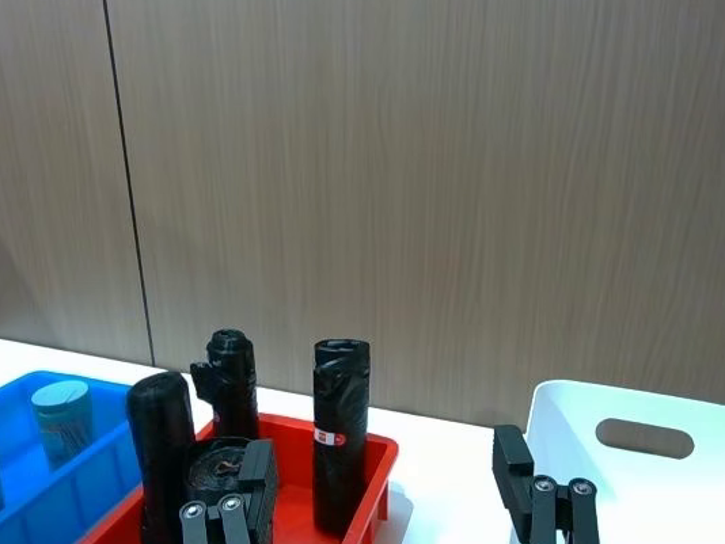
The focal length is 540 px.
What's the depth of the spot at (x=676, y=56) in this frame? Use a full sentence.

By my estimate, the spot at (x=676, y=56) is 45 cm from the camera.

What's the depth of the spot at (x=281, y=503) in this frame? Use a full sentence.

By my estimate, the spot at (x=281, y=503) is 48 cm from the camera.

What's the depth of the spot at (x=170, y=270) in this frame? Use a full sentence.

By my estimate, the spot at (x=170, y=270) is 70 cm from the camera.

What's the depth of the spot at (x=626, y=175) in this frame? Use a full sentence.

By my estimate, the spot at (x=626, y=175) is 49 cm from the camera.

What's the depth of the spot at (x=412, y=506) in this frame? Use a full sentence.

By my estimate, the spot at (x=412, y=506) is 49 cm from the camera.

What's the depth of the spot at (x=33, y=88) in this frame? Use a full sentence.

By my estimate, the spot at (x=33, y=88) is 68 cm from the camera.

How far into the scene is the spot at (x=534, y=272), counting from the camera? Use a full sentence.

The spot at (x=534, y=272) has a depth from the camera of 55 cm.

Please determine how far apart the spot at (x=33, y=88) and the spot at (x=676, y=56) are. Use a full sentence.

distance from the spot at (x=33, y=88) to the spot at (x=676, y=56) is roughly 72 cm

